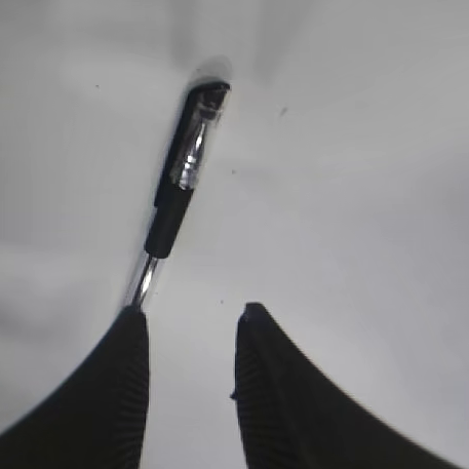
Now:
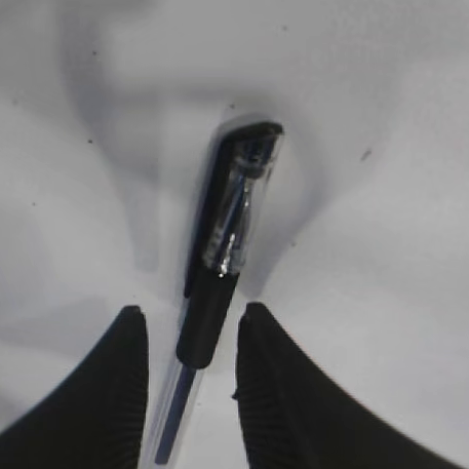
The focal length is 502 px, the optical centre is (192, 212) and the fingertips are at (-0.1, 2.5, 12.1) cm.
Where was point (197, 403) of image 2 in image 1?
[156, 292]
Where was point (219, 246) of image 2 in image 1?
[181, 167]
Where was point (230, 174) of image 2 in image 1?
[193, 115]
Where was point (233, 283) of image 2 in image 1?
[189, 195]
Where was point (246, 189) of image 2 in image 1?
[203, 126]
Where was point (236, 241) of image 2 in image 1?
[195, 163]
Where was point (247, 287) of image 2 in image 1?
[197, 203]
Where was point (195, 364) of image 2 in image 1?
[158, 255]
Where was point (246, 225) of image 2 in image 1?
[202, 153]
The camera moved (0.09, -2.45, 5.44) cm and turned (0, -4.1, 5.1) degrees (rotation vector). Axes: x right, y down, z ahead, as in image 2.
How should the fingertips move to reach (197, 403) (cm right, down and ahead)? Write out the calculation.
In image 1: (156, 292)
Lens distortion: small
With the camera's turn undone = (156, 292) rotated by (0, 4.1, -5.1) degrees = (199, 293)
Shift in y = 293 - 403 = -110 px
Pixels from centre = 293 - 212 = 81 px
Depth = (focal length * move down - pixels from centre * move ahead) / shift = (502 * (-2.45) - 81 * 5.44) / (-110) = (-1229.9 - 440.64) / (-110) = -1670.54 / (-110) = 15.2 cm
Right of the camera = (x - centre x) * depth / focal length = (197 - 192) * 15.2 / 502 = 0.2 cm
Down from the camera = (y - centre y) * depth / focal length = (403 - 212) * 15.2 / 502 = 5.8 cm
Offset = (right, down, depth) - fingertips = (0.2, 5.8, 15.2) - (-0.1, 2.5, 12.1) = (0.3, 3.3, 3.1) cm
Between the fingers? no
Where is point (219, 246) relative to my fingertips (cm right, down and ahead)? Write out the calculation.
In image 1: (181, 167)
Lens distortion: small
With the camera's turn undone = (181, 167) rotated by (0, 4.1, -5.1) degrees = (213, 167)
Shift in y = 167 - 246 = -79 px
Pixels from centre = 167 - 212 = -45 px
Depth = (focal length * move down - pixels from centre * move ahead) / shift = (502 * (-2.45) - (-45) * 5.44) / (-79) = (-1229.9 - (-244.8)) / (-79) = -985.1 / (-79) = 12.5 cm
Right of the camera = (x - centre x) * depth / focal length = (219 - 192) * 12.5 / 502 = 0.7 cm
Down from the camera = (y - centre y) * depth / focal length = (246 - 212) * 12.5 / 502 = 0.8 cm
Offset = (right, down, depth) - fingertips = (0.7, 0.8, 12.5) - (-0.1, 2.5, 12.1) = (0.8, -1.7, 0.4) cm
Between the fingers? maybe
